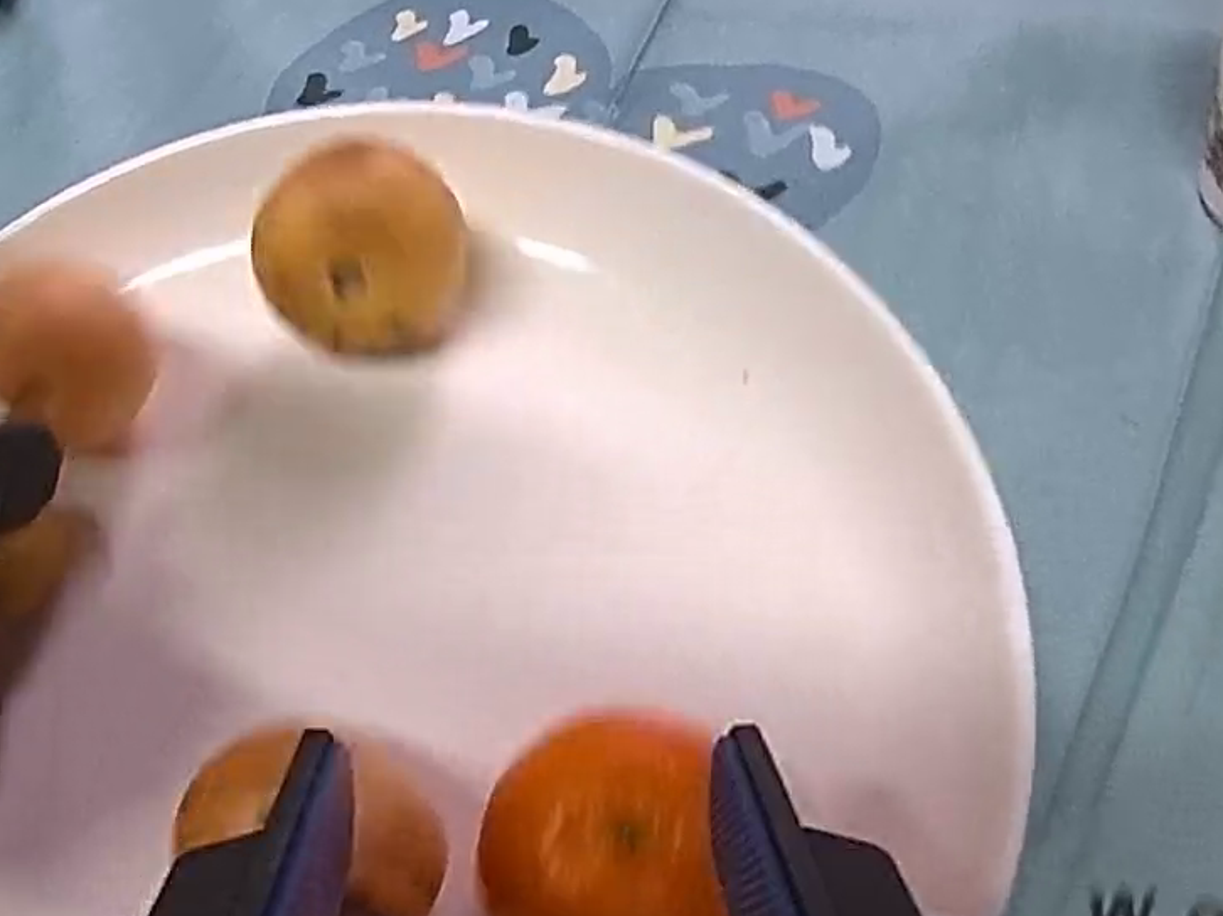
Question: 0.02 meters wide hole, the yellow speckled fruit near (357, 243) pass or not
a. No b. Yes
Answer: a.

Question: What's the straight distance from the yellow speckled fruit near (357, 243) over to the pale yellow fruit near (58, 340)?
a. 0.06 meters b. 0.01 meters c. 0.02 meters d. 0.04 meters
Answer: a.

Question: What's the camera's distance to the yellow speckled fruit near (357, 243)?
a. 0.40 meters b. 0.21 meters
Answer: b.

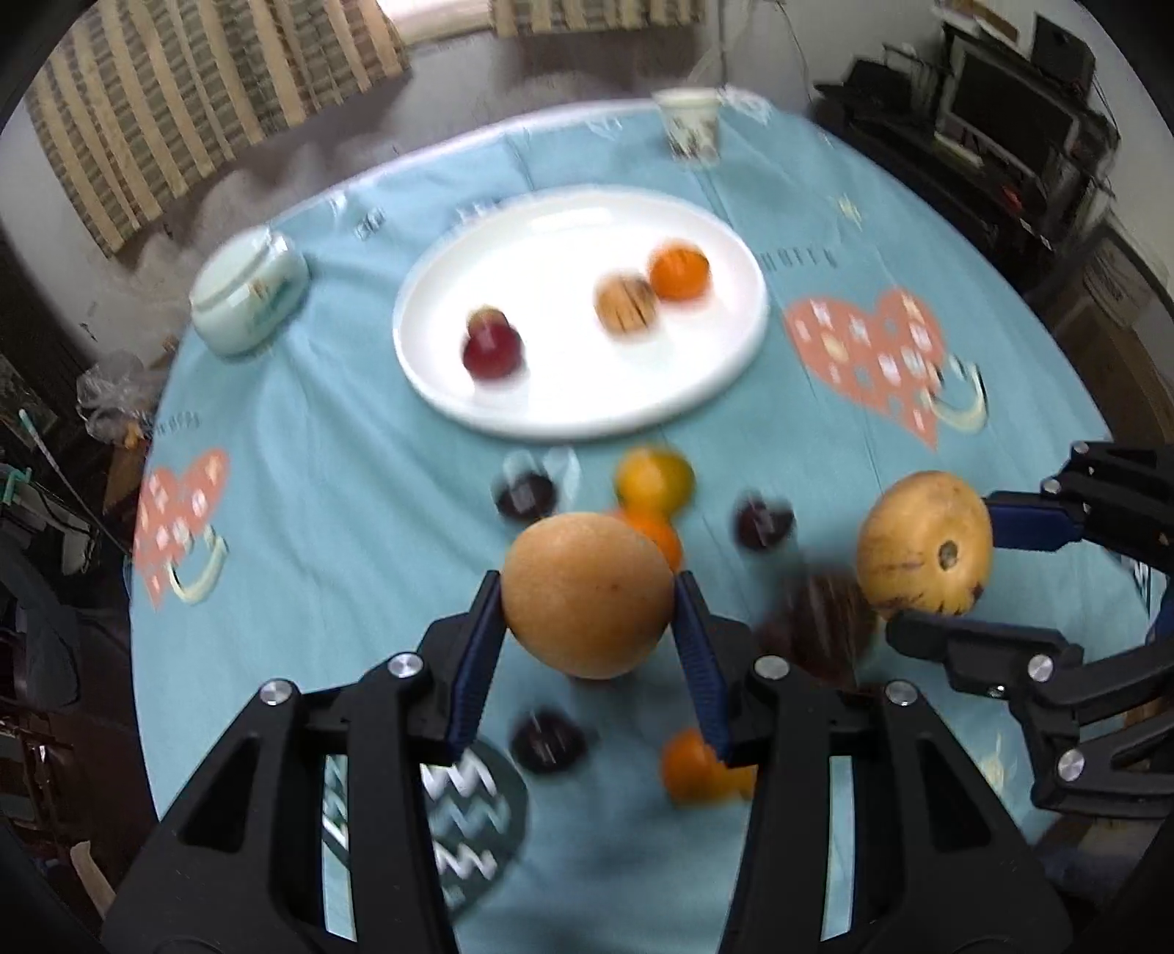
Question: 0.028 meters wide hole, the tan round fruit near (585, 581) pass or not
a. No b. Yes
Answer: a.

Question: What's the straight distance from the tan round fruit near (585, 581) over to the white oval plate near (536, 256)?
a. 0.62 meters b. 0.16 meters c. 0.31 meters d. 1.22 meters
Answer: c.

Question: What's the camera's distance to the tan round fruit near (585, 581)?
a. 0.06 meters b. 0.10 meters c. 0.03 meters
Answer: b.

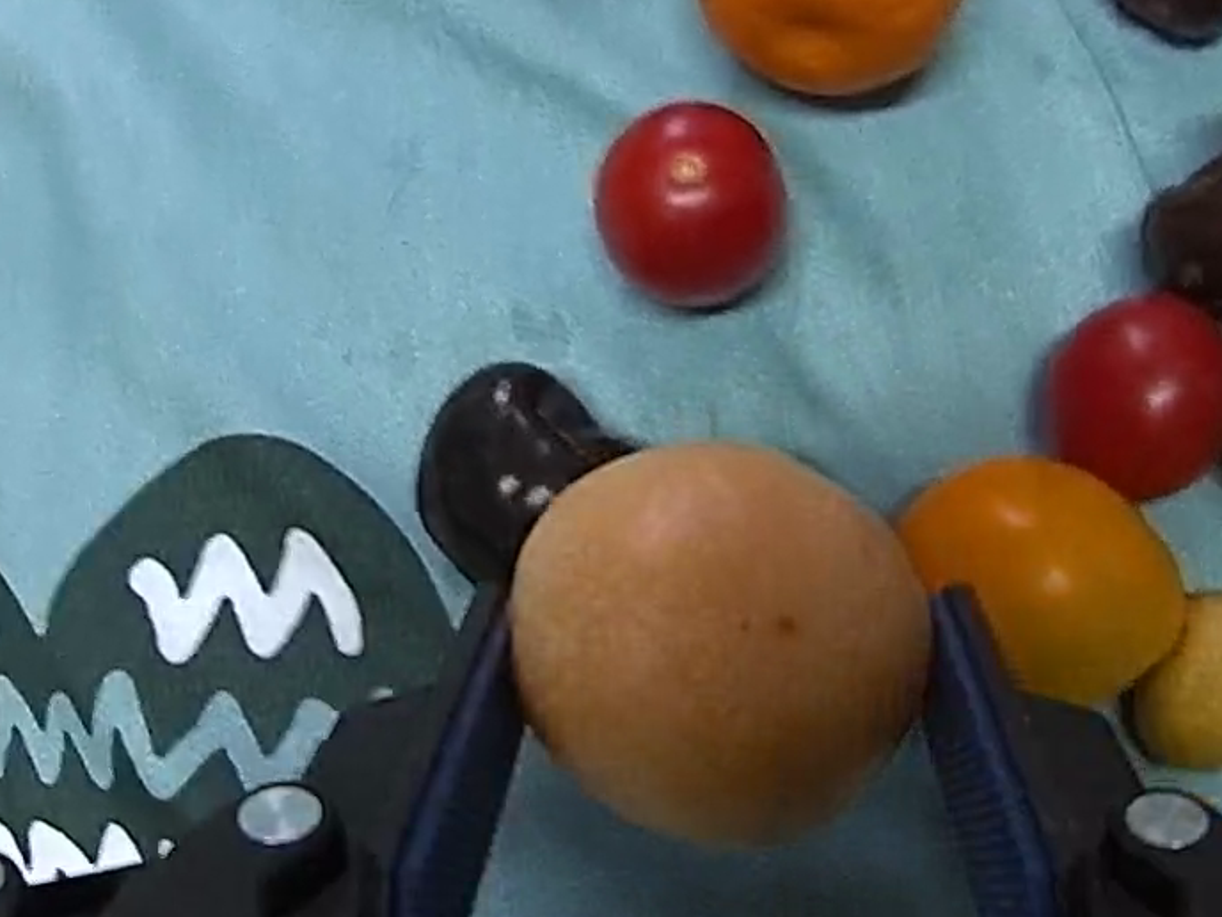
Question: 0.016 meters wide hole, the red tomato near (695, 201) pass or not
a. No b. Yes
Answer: a.

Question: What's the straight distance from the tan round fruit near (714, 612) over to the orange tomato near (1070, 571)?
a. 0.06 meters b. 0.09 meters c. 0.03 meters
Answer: a.

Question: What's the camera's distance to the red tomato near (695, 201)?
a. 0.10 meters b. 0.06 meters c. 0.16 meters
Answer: c.

